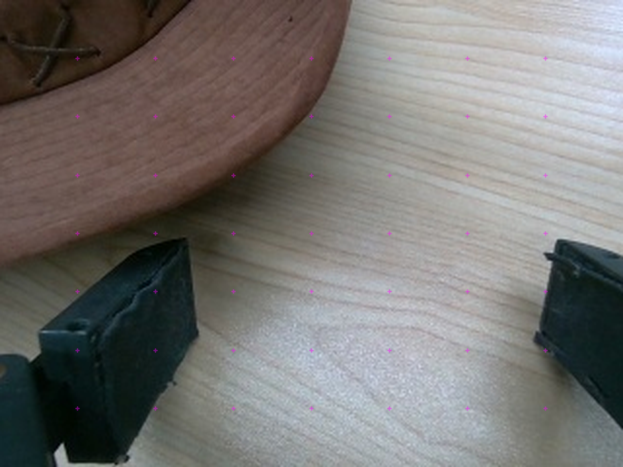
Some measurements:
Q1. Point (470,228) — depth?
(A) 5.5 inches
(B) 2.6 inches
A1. A

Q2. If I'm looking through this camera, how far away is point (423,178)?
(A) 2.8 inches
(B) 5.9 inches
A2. B

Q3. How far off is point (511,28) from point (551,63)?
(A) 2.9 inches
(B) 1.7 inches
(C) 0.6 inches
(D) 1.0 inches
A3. D

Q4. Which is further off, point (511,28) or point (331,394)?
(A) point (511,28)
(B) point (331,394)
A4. A

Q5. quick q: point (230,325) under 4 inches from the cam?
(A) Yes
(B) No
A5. B

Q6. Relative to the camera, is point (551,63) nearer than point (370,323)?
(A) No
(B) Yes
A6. A

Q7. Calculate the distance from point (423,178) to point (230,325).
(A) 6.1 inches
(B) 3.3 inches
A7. B

